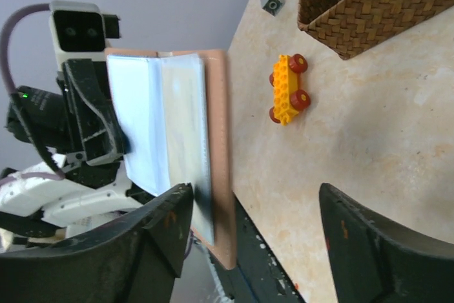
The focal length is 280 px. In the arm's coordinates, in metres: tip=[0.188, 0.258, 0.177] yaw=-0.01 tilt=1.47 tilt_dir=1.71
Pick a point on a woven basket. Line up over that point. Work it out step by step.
Woven basket: at (353, 20)
Spot straight below the gripper: (254, 188)
Gap right in the image ~ 0.026 m
Gap up in the image ~ 0.199 m
Image right, in the arm's axes = (cos(yaw), sin(yaw)) = (cos(-0.01), sin(-0.01)) = (1.000, -0.010)
Image up, in the arm's axes = (-sin(yaw), cos(yaw)) = (0.010, 1.000)
Move = gap right * image right + gap up * image up = 0.026 * (1.000, -0.010) + 0.199 * (0.010, 1.000) = (0.028, 0.199) m
Goal = tip + move = (0.188, 0.258) + (0.028, 0.199) = (0.216, 0.457) m
Length of the move = sqrt(0.028**2 + 0.199**2) = 0.201 m
Lined up before the move (within 0.02 m)? 0.201 >= 0.02, so no
